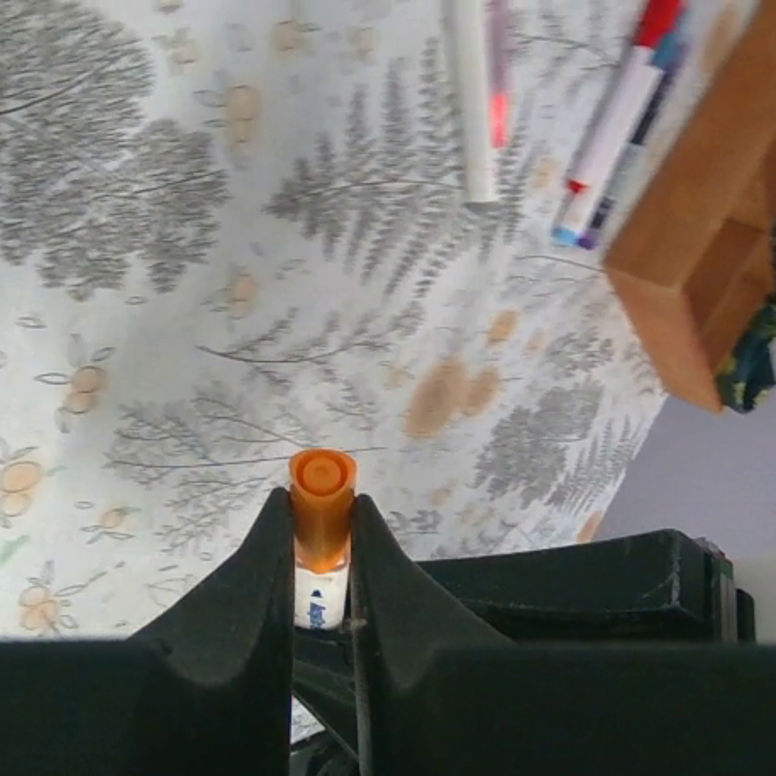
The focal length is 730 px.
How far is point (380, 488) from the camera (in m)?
0.378
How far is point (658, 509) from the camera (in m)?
0.731
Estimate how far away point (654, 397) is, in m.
0.630
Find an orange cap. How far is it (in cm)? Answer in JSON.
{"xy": [322, 466], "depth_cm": 13.0}
